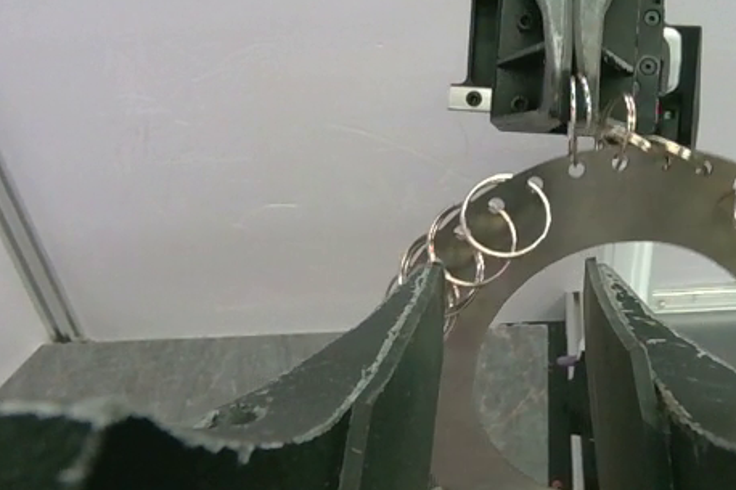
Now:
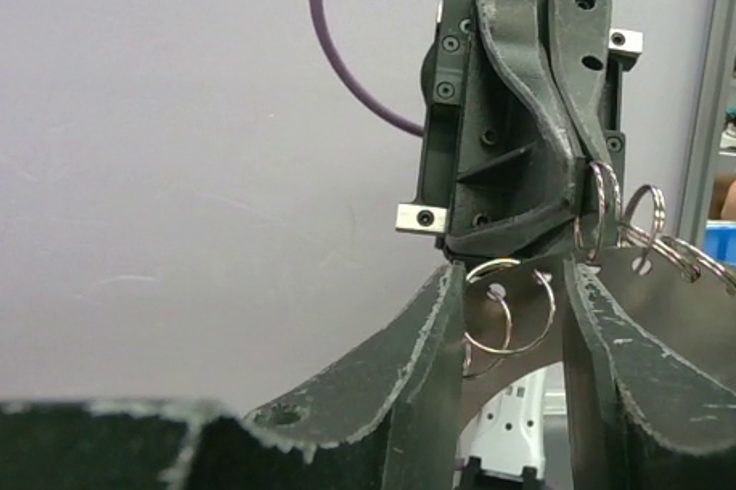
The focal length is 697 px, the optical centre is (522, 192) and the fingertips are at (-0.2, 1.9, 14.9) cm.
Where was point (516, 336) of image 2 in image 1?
[520, 239]
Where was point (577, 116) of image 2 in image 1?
[580, 15]
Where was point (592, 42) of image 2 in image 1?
out of view
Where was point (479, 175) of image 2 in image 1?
[515, 62]
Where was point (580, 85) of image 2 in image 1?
out of view
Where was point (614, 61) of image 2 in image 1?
out of view
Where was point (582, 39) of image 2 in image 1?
out of view
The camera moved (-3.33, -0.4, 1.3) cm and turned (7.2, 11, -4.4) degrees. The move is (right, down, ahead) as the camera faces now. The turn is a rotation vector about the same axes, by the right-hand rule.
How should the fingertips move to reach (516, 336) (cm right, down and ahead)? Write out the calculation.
Match in image 1: (520, 239)
Lens distortion: small
Corrected for the turn = (520, 239) rotated by (-7.2, -11, 4.4) degrees = (376, 325)
Shift in x = 376 - 516 = -140 px
Pixels from centre = 376 - 522 = -146 px
Depth = (focal length * move right - pixels from centre * move ahead) / shift = (697 * (-3.33) - (-146) * 1.3) / (-140) = (-2321.01 - (-189.8)) / (-140) = -2131.21 / (-140) = 15.2 cm
Right of the camera = (x - centre x) * depth / focal length = (516 - 522) * 15.2 / 697 = -0.1 cm
Down from the camera = (y - centre y) * depth / focal length = (336 - 192) * 15.2 / 697 = 3.1 cm
From the fingertips = (right, down, depth) - fingertips = (-0.1, 3.1, 15.2) - (-0.2, 1.9, 14.9) = (0.1, 1.2, 0.3) cm
Between the fingers? maybe
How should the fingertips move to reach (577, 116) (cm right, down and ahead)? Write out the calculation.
Match in image 1: (580, 15)
Lens distortion: small
Corrected for the turn = (580, 15) rotated by (-7.2, -11, 4.4) degrees = (456, 106)
Shift in x = 456 - 577 = -121 px
Pixels from centre = 456 - 522 = -66 px
Depth = (focal length * move right - pixels from centre * move ahead) / shift = (697 * (-3.33) - (-66) * 1.3) / (-121) = (-2321.01 - (-85.8)) / (-121) = -2235.21 / (-121) = 18.5 cm
Right of the camera = (x - centre x) * depth / focal length = (577 - 522) * 18.5 / 697 = 1.5 cm
Down from the camera = (y - centre y) * depth / focal length = (116 - 192) * 18.5 / 697 = -2.0 cm
From the fingertips = (right, down, depth) - fingertips = (1.5, -2.0, 18.5) - (-0.2, 1.9, 14.9) = (1.7, -3.9, 3.6) cm
Between the fingers? no
